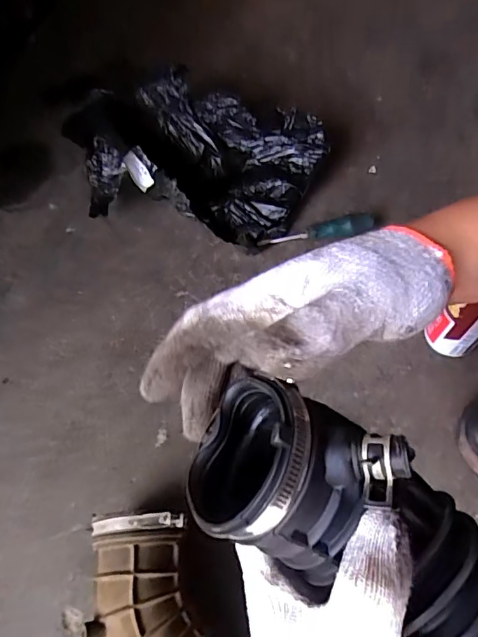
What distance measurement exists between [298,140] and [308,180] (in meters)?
0.070

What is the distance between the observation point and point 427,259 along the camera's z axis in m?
0.247

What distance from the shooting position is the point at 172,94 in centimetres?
76.5

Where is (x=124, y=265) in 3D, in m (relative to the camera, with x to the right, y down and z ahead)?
(-0.169, -0.080, 0.704)

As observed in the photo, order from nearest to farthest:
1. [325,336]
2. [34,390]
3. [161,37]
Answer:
[325,336] → [34,390] → [161,37]

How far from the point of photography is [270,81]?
978 mm

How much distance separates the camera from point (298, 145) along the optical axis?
0.751m

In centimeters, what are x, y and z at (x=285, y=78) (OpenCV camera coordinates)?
(9.6, -49.8, 96.7)

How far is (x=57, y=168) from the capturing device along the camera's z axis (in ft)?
2.621

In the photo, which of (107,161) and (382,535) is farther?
(107,161)

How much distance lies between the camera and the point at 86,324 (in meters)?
0.665

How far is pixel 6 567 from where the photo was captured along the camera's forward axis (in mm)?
535

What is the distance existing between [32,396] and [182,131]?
469 mm

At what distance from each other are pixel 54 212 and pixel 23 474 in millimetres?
400

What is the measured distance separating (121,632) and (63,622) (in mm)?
119

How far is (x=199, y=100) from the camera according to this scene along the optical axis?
0.767 metres

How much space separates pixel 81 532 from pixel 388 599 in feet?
1.426

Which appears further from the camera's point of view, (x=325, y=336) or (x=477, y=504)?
(x=477, y=504)

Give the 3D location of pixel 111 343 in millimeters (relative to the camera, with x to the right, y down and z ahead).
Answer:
(-172, 32, 650)

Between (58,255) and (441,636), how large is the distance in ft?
2.105

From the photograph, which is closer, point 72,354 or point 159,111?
point 72,354

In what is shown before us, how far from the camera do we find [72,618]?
516 millimetres

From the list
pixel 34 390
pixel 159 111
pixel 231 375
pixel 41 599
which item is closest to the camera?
pixel 231 375
